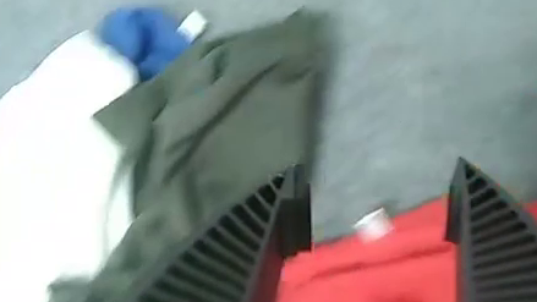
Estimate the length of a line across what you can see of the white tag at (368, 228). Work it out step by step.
True size ≈ 2.2 cm
Edges: (357, 234), (389, 218)
Size in pixels = sqrt((389 - 357)^2 + (234 - 218)^2) = 36 px
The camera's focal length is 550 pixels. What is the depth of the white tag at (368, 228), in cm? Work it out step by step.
Depth = focal length * true size / size in pixels = 550 * 2.2 / 36 = 33.6 cm
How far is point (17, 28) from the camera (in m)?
0.44
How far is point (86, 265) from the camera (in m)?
0.33
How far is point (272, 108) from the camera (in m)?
0.34
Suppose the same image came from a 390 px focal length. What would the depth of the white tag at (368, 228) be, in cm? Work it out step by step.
Depth = focal length * true size / size in pixels = 390 * 2.2 / 36 = 23.8 cm
